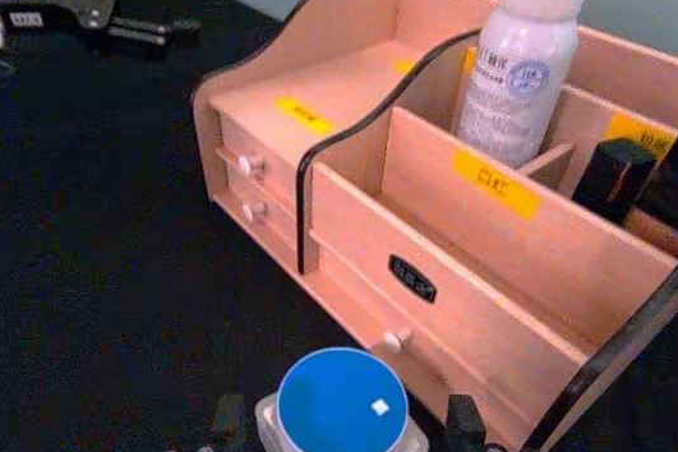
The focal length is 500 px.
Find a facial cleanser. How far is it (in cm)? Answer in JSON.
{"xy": [524, 52], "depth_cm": 22.4}
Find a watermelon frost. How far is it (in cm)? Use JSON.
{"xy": [341, 416], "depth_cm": 20.1}
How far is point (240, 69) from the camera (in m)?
0.335
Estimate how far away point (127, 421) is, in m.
0.257
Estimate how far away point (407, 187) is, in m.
0.299
